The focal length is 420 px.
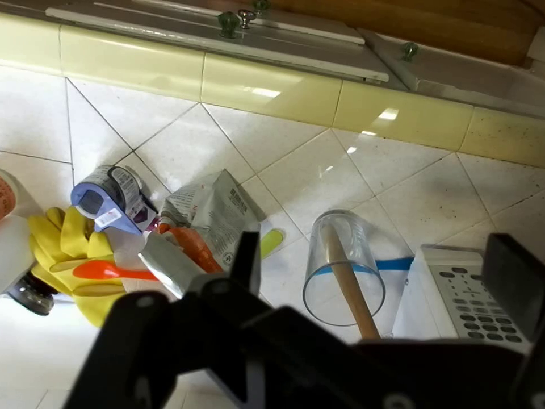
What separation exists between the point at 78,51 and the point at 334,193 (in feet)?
1.088

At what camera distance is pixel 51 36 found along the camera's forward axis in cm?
45.7

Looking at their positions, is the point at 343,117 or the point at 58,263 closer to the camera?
the point at 343,117

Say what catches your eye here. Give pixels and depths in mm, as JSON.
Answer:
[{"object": "tiled table", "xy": [408, 176], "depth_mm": 509}]

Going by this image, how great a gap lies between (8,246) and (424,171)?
20.35 inches

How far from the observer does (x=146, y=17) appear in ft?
1.755

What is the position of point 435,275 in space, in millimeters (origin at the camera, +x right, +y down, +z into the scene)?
(193, 84, 483)

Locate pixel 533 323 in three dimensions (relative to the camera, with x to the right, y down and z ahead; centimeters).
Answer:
(8.1, 3.7, 12.5)

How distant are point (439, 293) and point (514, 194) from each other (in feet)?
0.565

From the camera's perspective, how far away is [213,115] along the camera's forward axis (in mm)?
491

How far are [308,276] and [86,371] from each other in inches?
14.24

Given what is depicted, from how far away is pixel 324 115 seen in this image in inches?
18.77

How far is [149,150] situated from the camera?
20.39 inches

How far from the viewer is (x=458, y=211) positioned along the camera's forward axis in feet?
1.729

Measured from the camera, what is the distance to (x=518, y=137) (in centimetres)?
47.3

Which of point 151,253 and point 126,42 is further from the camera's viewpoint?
point 126,42

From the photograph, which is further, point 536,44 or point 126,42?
point 536,44

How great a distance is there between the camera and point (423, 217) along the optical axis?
535mm
